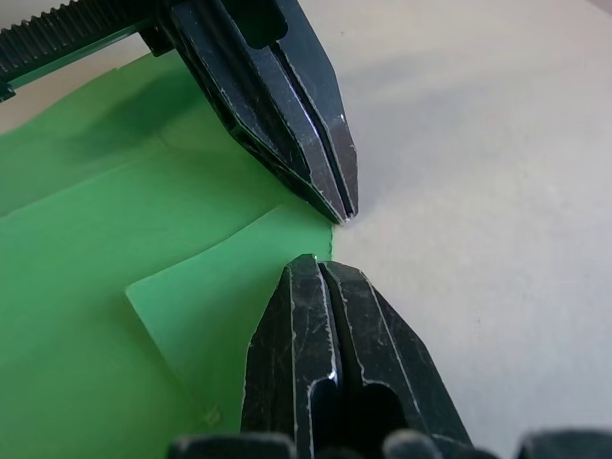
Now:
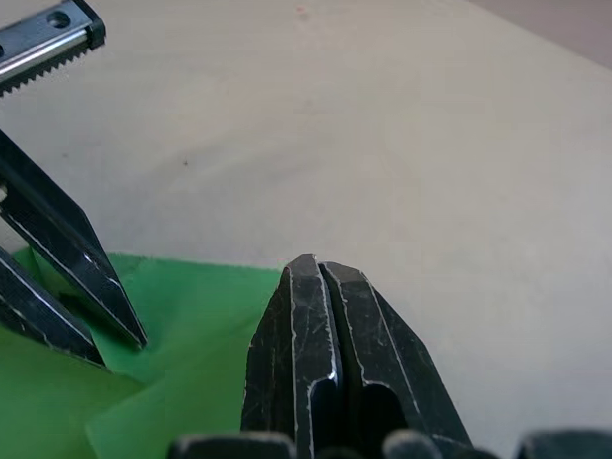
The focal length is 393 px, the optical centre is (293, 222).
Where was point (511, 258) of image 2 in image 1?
[537, 197]
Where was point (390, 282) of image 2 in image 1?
[416, 205]
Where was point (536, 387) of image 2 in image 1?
[552, 315]
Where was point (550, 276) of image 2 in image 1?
[573, 218]
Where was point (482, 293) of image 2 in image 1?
[506, 225]
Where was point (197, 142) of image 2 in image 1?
hidden
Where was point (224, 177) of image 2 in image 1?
hidden
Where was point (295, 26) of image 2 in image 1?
out of view
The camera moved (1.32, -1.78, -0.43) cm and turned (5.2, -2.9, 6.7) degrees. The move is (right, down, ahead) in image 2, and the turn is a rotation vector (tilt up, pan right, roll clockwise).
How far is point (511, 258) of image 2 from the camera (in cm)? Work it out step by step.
Match in image 1: (537, 197)
Lens distortion: small
Without the rotation = (537, 197) rotated by (-5.2, 2.9, -6.7) degrees = (561, 202)
Disparity in y = 202 - 258 = -56 px
Pixels from centre = 202 - 222 = -20 px
Depth = (focal length · move down - pixels from centre · move ahead) / disparity = (393 · (-1.78) - (-20) · (-0.43)) / (-56) = (-699.54 - 8.6) / (-56) = -708.14 / (-56) = 12.6 cm
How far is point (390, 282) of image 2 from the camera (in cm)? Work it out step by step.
Match in image 1: (416, 205)
Lens distortion: small
Without the rotation = (416, 205) rotated by (-5.2, 2.9, -6.7) degrees = (437, 225)
Disparity in y = 225 - 282 = -57 px
Pixels from centre = 225 - 222 = 3 px
Depth = (focal length · move down - pixels from centre · move ahead) / disparity = (393 · (-1.78) - 3 · (-0.43)) / (-57) = (-699.54 - (-1.29)) / (-57) = -698.25 / (-57) = 12.2 cm
